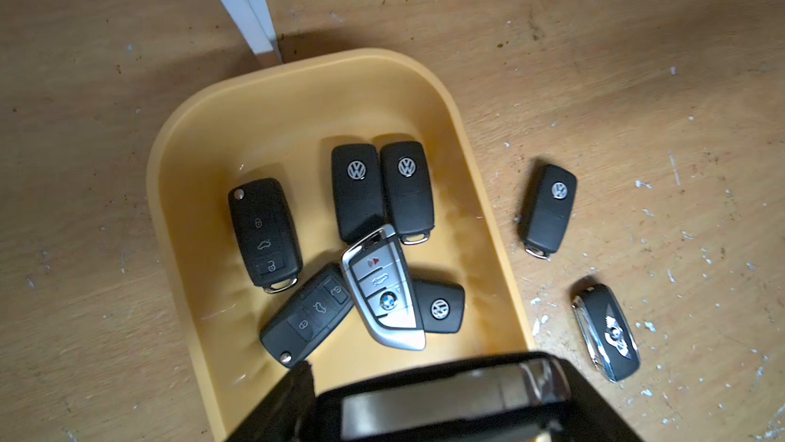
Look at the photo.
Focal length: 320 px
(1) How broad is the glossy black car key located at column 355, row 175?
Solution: 3.3cm.
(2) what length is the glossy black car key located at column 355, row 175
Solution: 5.9cm.
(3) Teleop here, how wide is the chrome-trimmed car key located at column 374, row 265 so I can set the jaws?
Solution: 3.8cm.
